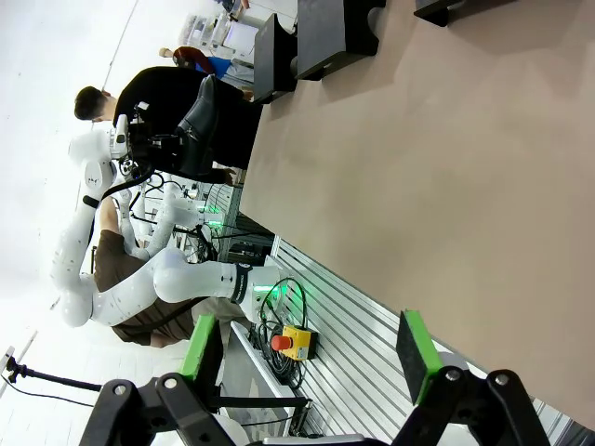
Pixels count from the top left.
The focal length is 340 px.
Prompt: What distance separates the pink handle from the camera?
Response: I can't spot any pink handle.

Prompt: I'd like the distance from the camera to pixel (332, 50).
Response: about 54.6 centimetres

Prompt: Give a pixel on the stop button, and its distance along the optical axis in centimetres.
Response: (296, 341), 78.8 centimetres

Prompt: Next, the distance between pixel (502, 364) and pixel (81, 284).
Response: about 103.5 centimetres

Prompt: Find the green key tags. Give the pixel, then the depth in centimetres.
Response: I can't tell, because I don't see any green key tags.

